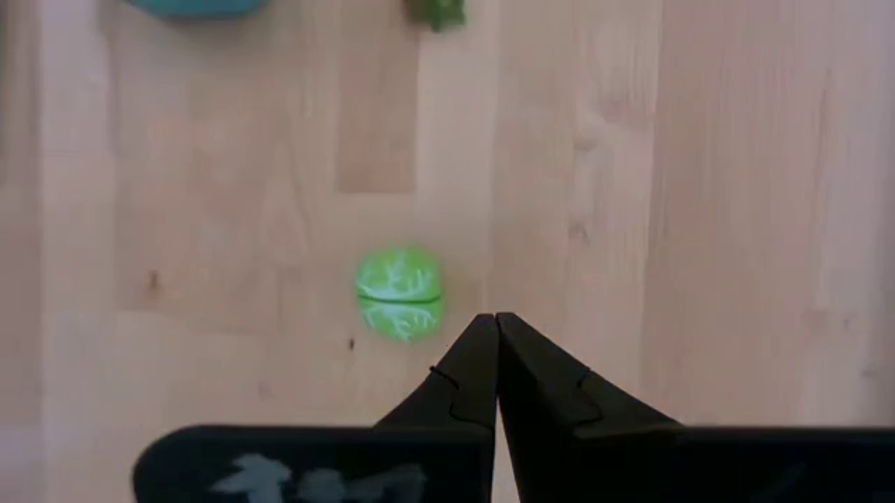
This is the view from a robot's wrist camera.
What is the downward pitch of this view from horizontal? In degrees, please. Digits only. 86
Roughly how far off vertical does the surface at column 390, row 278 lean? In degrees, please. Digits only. 77
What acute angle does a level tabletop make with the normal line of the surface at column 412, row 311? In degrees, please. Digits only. 74
